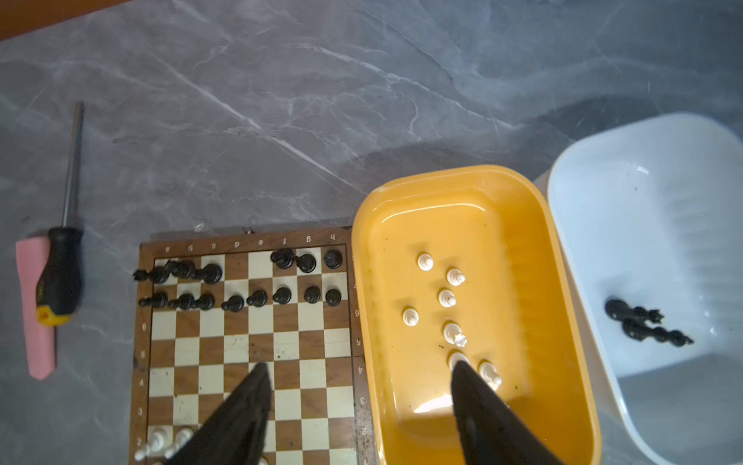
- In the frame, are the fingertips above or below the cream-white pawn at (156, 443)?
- above
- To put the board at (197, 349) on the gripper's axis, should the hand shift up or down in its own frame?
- down
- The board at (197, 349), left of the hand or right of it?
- left
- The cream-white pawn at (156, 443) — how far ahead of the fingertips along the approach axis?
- 7.5cm
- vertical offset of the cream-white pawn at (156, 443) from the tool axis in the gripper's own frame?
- down: 19.0cm
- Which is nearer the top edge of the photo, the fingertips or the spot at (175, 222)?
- the spot at (175, 222)
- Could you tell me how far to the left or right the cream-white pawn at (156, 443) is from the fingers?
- left: 19.2cm
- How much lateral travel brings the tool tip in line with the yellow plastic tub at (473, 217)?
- right: 12.0cm
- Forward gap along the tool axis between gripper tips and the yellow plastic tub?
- 18.8cm
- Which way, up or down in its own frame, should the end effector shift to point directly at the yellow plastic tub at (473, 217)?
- down
